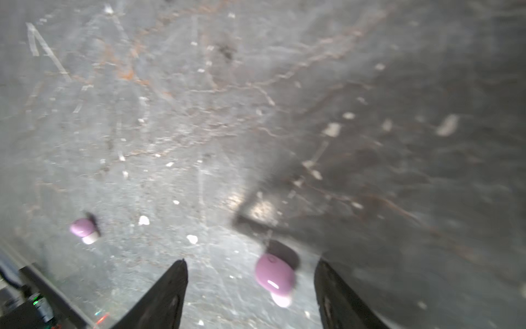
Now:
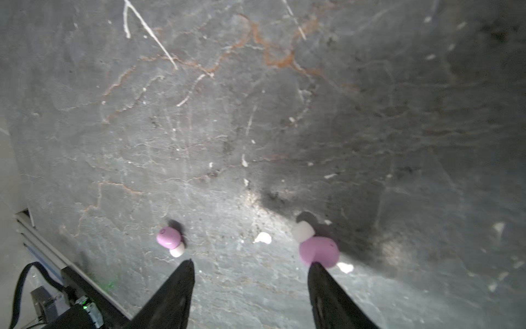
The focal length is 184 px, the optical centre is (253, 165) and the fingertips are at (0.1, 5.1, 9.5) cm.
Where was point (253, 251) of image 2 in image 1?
[140, 233]
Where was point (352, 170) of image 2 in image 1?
[180, 159]
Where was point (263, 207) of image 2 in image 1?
[139, 194]
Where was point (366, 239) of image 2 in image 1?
[198, 213]
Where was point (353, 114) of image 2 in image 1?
[172, 114]
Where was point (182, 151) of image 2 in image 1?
[84, 151]
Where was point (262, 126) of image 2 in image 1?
[126, 127]
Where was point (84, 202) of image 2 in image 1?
[28, 202]
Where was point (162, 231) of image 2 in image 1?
[76, 222]
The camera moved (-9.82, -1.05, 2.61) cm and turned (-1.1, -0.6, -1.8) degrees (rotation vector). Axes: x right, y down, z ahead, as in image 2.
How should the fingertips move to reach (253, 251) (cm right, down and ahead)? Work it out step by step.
Match in image 1: (140, 233)
Lens distortion: small
Without the rotation = (140, 233) rotated by (1.1, 0.6, 1.8) degrees = (141, 225)
Shift in x = 141 - 253 = -112 px
Pixels from centre = 141 - 253 = -112 px
Depth = (focal length * move right - pixels from centre * move ahead) / shift = (184 * (-9.82) - (-112) * 2.61) / (-112) = (-1806.88 - (-292.32)) / (-112) = -1514.56 / (-112) = 13.5 cm
Right of the camera ~ 0.0 cm
Down from the camera ~ 6.0 cm
Offset = (right, down, depth) - fingertips = (0.0, 6.0, 13.5) - (0.1, 5.1, 9.5) = (-0.1, 0.9, 4.0) cm
Would the fingertips close on that exact spot? no
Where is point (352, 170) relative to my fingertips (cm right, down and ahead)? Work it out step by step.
Match in image 1: (180, 159)
Lens distortion: small
Without the rotation = (180, 159) rotated by (1.1, 0.6, 1.8) degrees = (182, 153)
Shift in x = 182 - 352 = -170 px
Pixels from centre = 182 - 253 = -71 px
Depth = (focal length * move right - pixels from centre * move ahead) / shift = (184 * (-9.82) - (-71) * 2.61) / (-170) = (-1806.88 - (-185.31)) / (-170) = -1621.57 / (-170) = 9.5 cm
Right of the camera = (x - centre x) * depth / focal length = (352 - 253) * 9.5 / 184 = 5.1 cm
Down from the camera = (y - centre y) * depth / focal length = (170 - 165) * 9.5 / 184 = 0.3 cm
Offset = (right, down, depth) - fingertips = (5.1, 0.3, 9.5) - (0.1, 5.1, 9.5) = (5.0, -4.8, 0.0) cm
Would the fingertips close on that exact spot? no
